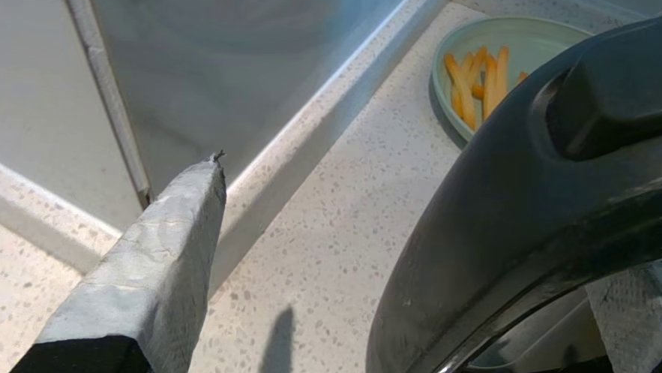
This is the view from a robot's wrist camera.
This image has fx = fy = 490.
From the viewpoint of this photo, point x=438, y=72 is 391 mm away.
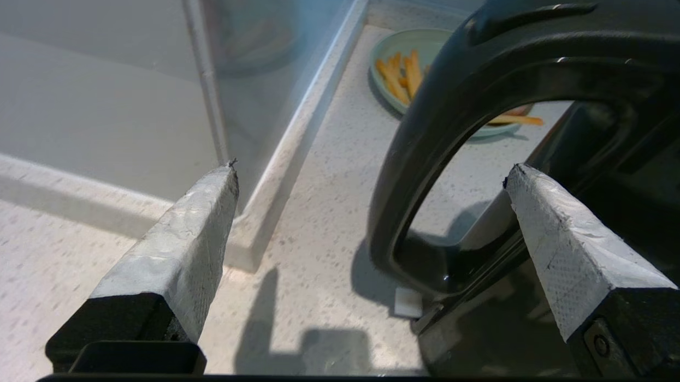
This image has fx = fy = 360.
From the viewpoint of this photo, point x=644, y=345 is 72 mm away.
